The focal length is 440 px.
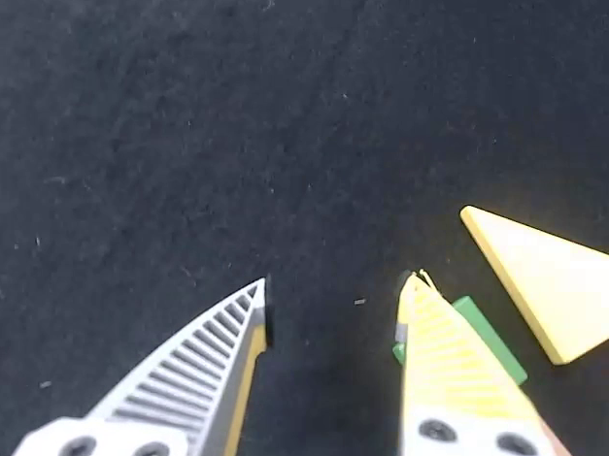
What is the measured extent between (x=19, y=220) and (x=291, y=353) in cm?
11.4

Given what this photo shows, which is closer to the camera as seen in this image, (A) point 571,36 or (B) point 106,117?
(B) point 106,117

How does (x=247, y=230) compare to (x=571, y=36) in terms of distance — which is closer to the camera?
(x=247, y=230)

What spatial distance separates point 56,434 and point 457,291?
0.478 ft

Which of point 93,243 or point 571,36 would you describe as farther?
point 571,36

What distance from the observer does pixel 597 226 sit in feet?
0.630

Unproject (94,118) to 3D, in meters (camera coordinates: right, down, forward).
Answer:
(-0.087, -0.045, 0.182)

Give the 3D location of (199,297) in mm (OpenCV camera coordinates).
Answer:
(-39, 26, 164)

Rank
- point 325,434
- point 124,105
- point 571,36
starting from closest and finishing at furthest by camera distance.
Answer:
point 325,434
point 124,105
point 571,36

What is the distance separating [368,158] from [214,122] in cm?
6.8

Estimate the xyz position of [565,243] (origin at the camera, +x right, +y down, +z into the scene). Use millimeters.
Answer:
(105, 6, 181)

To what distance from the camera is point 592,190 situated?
19.7cm

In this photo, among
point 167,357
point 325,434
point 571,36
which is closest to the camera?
point 167,357

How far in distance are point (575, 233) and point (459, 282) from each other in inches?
2.27

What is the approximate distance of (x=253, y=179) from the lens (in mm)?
181

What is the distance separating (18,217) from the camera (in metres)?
0.166

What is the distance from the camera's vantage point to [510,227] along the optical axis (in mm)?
182

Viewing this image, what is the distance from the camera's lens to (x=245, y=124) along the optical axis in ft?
0.620

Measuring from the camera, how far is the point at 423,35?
215 millimetres

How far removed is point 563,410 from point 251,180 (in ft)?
0.484

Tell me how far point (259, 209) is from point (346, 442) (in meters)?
0.091

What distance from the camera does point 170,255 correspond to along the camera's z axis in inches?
6.62

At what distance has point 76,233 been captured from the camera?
16.7 cm
